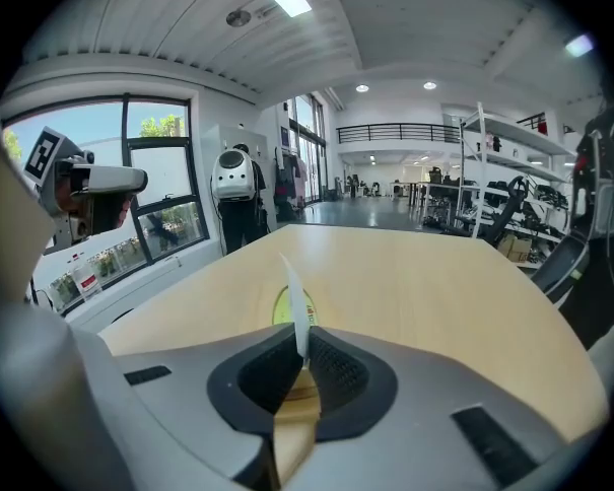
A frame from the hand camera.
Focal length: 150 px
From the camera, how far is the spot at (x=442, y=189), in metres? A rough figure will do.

2.78m

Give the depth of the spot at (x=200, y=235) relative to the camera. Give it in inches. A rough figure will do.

82in

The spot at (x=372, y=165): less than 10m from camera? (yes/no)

yes

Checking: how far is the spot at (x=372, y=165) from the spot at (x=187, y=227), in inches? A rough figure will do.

204in

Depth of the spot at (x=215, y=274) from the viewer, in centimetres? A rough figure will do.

40cm

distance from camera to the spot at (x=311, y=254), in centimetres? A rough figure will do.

48cm

